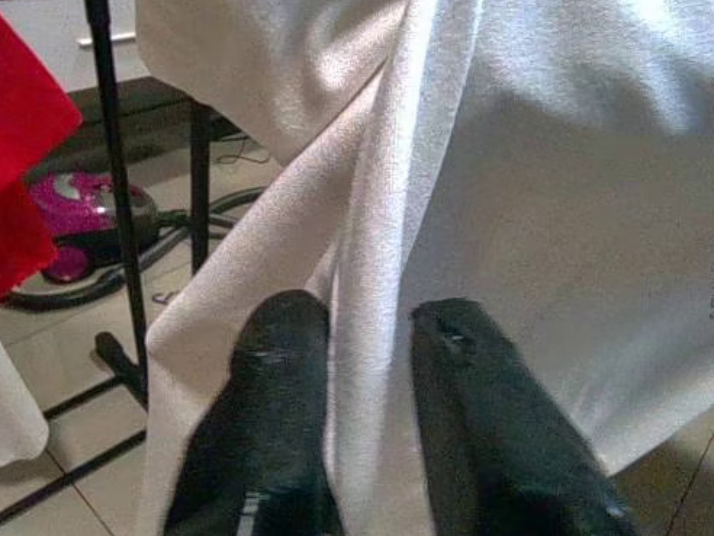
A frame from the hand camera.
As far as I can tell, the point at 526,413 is 7 cm from the camera.
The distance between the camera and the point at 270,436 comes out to 6 cm.
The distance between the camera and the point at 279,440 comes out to 6 cm.
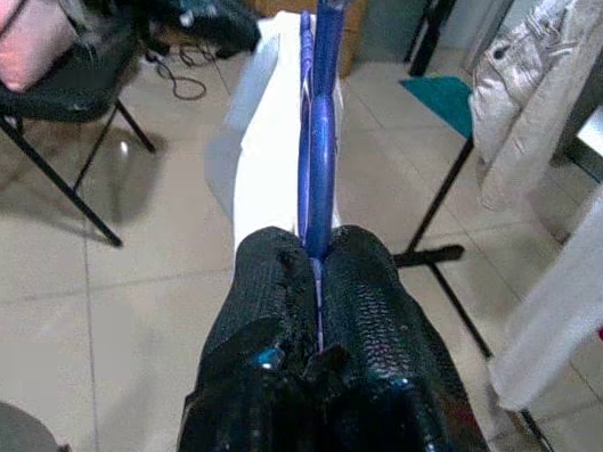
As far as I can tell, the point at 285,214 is 12 cm from the camera.
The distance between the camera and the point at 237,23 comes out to 24 cm.
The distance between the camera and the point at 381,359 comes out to 6 cm.
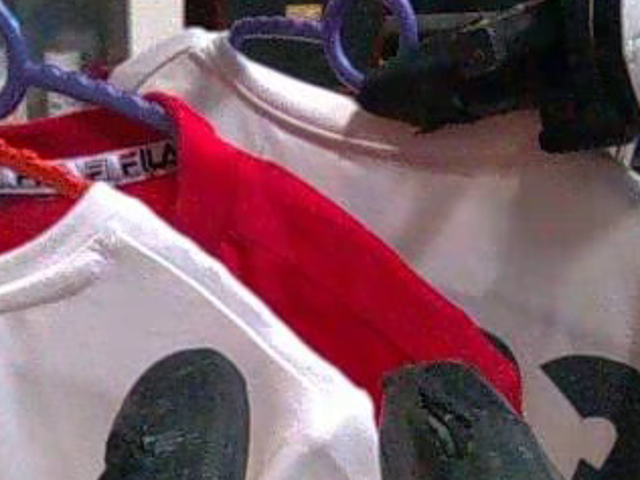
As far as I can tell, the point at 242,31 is 35 cm from the camera.
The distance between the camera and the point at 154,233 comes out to 23 cm.
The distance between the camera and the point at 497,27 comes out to 27 cm.
